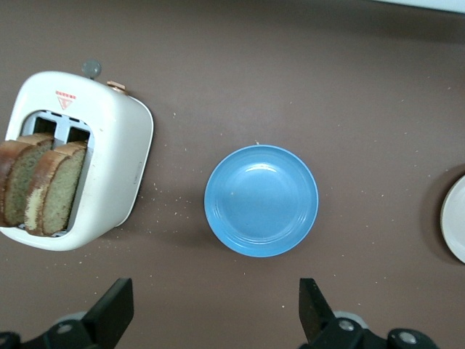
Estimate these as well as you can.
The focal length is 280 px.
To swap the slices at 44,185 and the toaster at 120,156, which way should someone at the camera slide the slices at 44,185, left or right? right
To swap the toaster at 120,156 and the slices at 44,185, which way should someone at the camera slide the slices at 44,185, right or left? right
